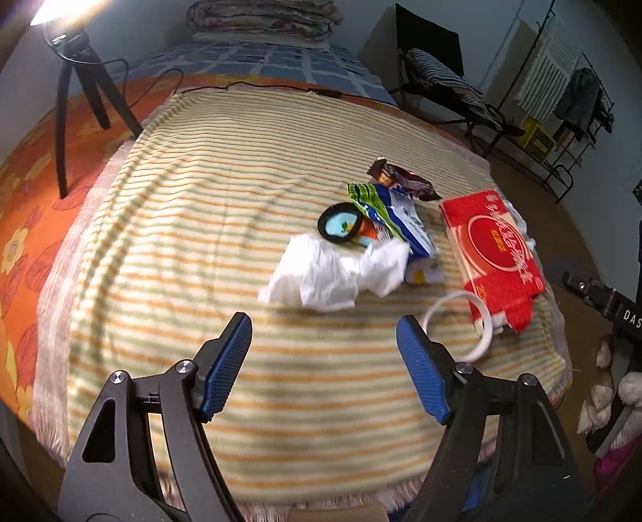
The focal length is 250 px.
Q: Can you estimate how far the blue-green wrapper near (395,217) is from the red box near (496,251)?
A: 11.0 cm
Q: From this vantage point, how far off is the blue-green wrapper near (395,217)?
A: 20.3 cm
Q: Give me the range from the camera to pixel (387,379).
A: 14.7 cm
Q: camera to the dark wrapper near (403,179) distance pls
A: 21.0 cm
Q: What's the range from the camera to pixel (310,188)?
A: 22.3 cm
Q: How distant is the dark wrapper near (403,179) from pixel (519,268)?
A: 14.2 cm
